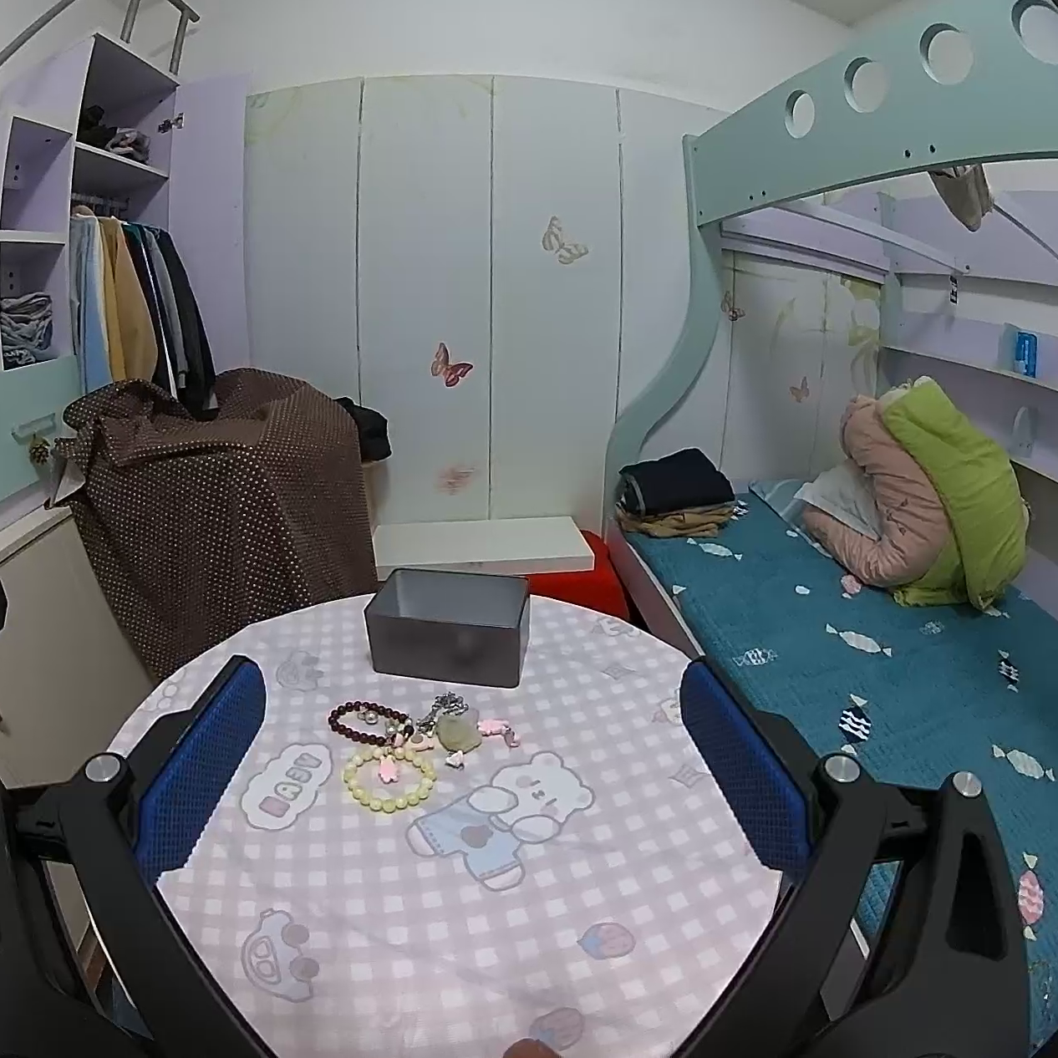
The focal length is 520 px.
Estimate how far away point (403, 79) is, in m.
1.15
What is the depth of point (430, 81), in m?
1.15
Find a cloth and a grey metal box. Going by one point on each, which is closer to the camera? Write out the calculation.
Cloth: at (674, 482), depth ≈ 139.4 cm
Grey metal box: at (438, 626), depth ≈ 44.3 cm
Compare the depths: 44.3 < 139.4
Answer: grey metal box
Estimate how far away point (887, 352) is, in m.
1.42
